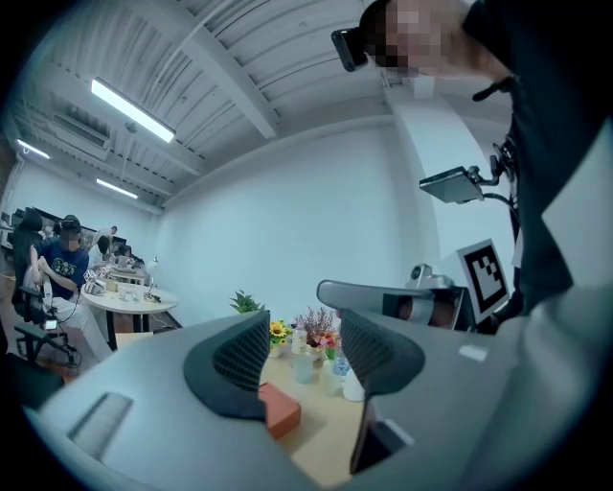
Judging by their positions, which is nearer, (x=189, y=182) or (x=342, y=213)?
(x=342, y=213)

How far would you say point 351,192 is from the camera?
1161 millimetres

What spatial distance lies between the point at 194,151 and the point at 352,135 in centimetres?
279.3

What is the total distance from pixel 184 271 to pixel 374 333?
3043 mm

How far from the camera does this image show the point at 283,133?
1.49 metres

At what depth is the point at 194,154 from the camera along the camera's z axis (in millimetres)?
2126

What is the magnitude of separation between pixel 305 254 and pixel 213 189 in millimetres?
2092

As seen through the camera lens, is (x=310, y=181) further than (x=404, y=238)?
Yes

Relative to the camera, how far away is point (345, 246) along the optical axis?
1116mm

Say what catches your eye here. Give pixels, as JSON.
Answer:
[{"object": "orange-brown block", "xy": [281, 409]}]

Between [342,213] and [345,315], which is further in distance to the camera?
[342,213]

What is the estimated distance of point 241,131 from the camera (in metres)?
1.75

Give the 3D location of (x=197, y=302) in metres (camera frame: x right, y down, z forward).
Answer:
(-1.650, 0.911, 1.797)

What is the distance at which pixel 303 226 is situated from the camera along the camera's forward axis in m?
1.30

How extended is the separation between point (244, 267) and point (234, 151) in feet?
5.88

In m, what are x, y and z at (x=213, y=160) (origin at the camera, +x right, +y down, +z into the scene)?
(-1.735, -1.530, 2.197)

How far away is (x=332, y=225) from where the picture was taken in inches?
46.64

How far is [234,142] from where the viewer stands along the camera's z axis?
1950 mm
